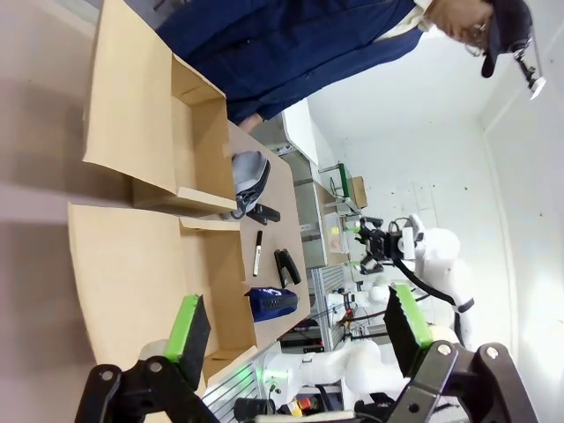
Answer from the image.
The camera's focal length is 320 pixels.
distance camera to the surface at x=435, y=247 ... 76.6 centimeters
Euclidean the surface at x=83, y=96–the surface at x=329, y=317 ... 199.2 centimeters
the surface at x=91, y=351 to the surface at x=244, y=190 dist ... 46.7 centimeters
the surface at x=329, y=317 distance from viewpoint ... 206.5 centimeters
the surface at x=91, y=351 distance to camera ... 32.3 centimeters
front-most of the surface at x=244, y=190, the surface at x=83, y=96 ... the surface at x=83, y=96
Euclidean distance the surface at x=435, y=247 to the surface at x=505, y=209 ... 272.5 centimeters
